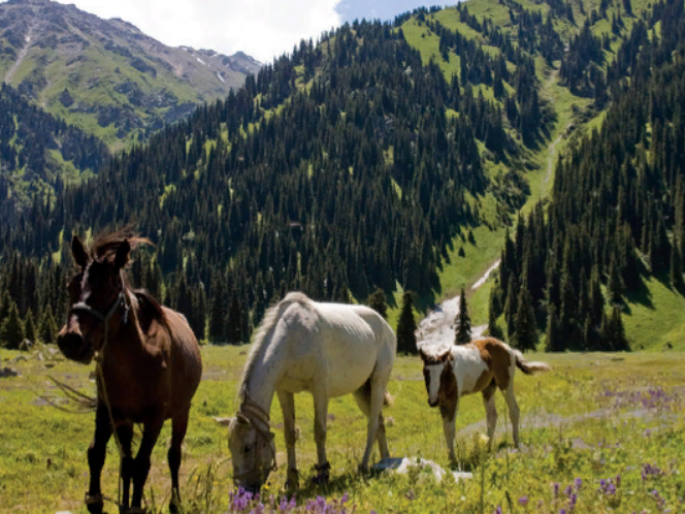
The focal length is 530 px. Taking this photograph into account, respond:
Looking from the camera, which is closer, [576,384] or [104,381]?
[104,381]

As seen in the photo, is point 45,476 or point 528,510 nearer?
point 528,510

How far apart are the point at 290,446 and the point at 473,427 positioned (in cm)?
1180

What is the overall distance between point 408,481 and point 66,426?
1522 centimetres

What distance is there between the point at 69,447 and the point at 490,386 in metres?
13.2

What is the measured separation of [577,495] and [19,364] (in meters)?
43.1

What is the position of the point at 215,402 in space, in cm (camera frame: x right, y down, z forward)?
(-592, 677, 2472)

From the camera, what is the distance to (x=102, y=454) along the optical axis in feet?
21.4

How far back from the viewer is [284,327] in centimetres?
879

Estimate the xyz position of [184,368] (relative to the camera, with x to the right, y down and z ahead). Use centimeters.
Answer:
(-230, 164, 774)

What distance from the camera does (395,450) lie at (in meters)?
16.0

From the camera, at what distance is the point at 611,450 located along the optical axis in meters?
10.0

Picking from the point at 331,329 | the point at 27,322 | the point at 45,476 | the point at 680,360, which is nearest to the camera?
the point at 331,329

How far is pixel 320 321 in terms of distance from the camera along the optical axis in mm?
9415

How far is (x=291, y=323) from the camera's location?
29.2 feet

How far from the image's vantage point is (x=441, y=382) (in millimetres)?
12095

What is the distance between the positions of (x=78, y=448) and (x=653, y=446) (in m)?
16.1

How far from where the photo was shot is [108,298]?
6025 millimetres

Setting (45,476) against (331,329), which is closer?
(331,329)

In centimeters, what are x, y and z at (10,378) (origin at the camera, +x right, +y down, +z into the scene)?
(-1851, 680, 2991)

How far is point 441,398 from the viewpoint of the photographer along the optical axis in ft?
39.5

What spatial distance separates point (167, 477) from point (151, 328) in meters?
8.02

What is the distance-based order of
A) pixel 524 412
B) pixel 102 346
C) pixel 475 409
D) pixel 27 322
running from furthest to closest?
pixel 27 322 > pixel 475 409 > pixel 524 412 > pixel 102 346
